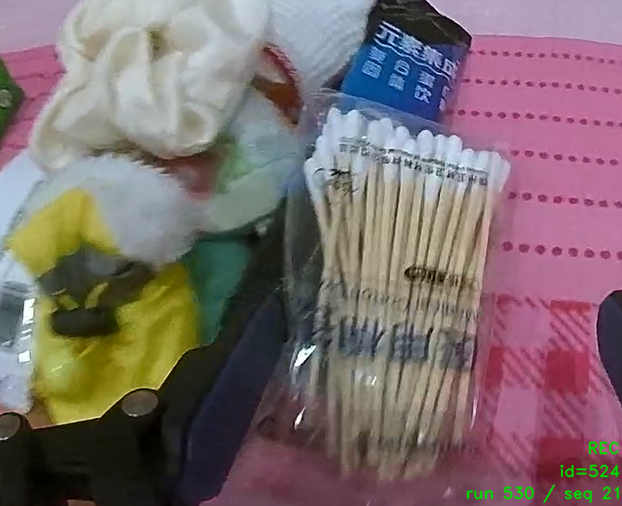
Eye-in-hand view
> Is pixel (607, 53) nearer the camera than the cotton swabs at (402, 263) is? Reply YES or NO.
NO.
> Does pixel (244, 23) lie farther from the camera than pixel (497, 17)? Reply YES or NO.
NO.
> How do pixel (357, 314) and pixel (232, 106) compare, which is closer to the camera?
pixel (357, 314)
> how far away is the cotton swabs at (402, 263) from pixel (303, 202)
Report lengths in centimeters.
3.3
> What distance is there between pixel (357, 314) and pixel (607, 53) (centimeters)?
17.0
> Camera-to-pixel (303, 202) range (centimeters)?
14.0
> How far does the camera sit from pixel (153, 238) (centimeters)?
12.0
